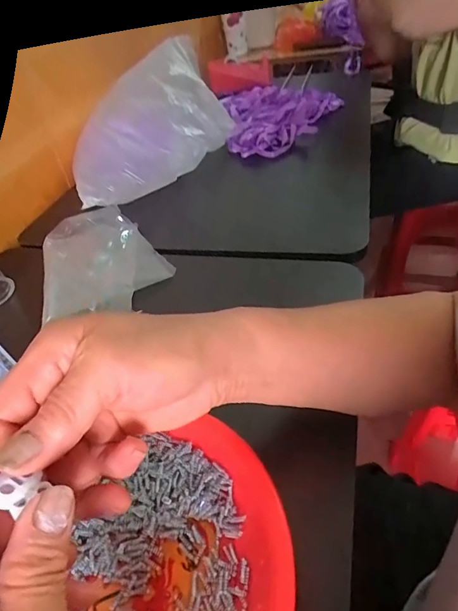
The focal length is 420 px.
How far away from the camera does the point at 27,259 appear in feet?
1.877

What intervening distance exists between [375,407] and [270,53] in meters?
1.390

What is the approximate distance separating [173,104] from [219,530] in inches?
23.25

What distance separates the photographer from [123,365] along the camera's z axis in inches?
7.43

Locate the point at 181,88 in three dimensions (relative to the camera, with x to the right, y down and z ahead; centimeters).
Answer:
(-7.6, -35.1, 67.1)

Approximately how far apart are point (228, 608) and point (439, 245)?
1619 millimetres

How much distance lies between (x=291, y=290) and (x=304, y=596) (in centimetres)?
31.4

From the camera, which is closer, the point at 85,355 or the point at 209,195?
the point at 85,355

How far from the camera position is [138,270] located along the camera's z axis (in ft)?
1.631

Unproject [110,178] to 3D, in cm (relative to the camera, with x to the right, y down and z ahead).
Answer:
(-17.2, -18.4, 60.2)

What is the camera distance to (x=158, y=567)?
25.7cm

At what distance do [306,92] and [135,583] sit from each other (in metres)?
0.826

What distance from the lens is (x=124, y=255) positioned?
1.707 feet

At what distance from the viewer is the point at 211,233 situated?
2.441 ft

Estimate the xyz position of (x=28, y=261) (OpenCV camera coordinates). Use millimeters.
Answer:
(-277, -61, 571)

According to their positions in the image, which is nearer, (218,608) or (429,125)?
(218,608)

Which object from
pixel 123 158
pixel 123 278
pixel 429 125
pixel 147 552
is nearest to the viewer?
pixel 147 552

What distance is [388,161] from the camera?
1004 millimetres

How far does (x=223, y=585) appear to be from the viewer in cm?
24.4

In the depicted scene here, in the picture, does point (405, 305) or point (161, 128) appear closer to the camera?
point (405, 305)

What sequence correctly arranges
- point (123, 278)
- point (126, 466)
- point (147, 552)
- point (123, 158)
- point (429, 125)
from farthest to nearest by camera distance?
point (429, 125) > point (123, 158) > point (123, 278) > point (147, 552) > point (126, 466)

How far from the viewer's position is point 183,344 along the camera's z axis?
8.18 inches

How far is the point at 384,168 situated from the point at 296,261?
67.8cm
